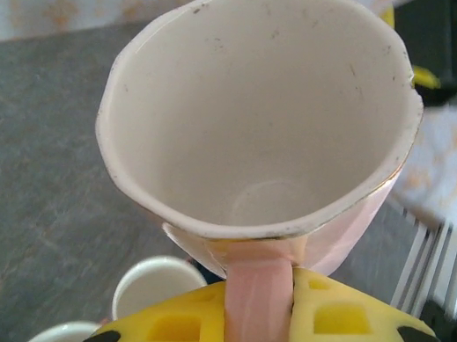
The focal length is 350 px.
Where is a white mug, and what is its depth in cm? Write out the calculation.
Location: (159, 278)
Edge pixels: (114, 296), (192, 266)
Span in pixels = √((192 - 114)² + (296 - 266)²) = 84 px
Physical span ≈ 6.9 cm
Depth = focal length × physical span / span in pixels = 350 × 6.9 / 84 = 28.8 cm
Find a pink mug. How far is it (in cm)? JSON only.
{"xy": [260, 114], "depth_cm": 13.6}
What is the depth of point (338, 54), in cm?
10.9
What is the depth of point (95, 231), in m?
0.405
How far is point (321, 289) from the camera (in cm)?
7.8
